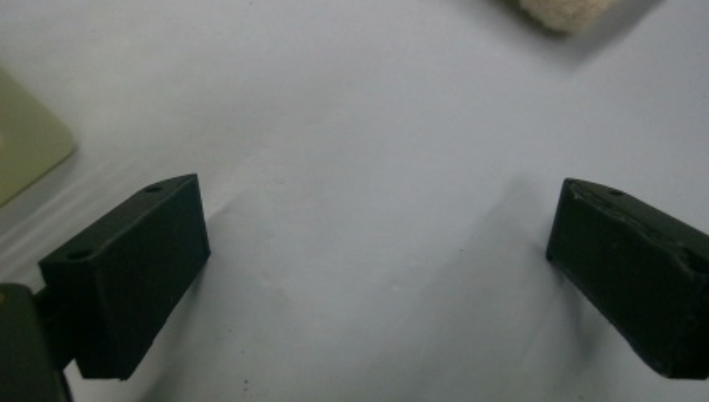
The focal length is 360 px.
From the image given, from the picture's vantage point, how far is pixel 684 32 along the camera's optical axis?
13.9 cm

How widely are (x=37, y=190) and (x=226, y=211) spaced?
0.179 feet

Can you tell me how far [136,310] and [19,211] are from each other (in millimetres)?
68

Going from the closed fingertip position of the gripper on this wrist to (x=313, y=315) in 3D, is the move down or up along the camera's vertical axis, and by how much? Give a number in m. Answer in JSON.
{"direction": "down", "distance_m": 0.026}

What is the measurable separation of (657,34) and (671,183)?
0.067m

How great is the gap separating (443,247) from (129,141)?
98 millimetres

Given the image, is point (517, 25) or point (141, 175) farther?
point (517, 25)

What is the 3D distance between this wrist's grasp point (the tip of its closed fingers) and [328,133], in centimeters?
2.9

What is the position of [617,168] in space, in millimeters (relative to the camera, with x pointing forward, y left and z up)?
(112, -82, 10)

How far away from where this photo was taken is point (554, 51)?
0.131 m

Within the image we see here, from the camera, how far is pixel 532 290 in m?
0.095

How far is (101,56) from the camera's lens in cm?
12.3

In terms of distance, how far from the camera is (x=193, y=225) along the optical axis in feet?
0.266

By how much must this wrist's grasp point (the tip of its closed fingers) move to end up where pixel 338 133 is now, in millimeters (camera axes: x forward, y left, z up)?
(1, 15, 23)

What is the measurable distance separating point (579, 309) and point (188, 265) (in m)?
0.096

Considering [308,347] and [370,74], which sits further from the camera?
[370,74]

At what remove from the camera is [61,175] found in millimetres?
104

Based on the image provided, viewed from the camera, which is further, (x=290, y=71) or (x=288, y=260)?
(x=290, y=71)

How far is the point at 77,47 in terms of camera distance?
124 millimetres

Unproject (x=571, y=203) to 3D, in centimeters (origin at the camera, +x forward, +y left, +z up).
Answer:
(7.8, -4.6, 0.0)

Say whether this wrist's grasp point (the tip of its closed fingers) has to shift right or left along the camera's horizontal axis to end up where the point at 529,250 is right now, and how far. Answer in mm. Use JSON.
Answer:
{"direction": "right", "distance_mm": 38}

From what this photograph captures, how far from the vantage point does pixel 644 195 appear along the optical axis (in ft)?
0.355

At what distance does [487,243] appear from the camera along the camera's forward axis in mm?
100

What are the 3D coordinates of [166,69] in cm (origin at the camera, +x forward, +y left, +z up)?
(12.1, 6.3, 4.4)

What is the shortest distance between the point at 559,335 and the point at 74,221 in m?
0.131
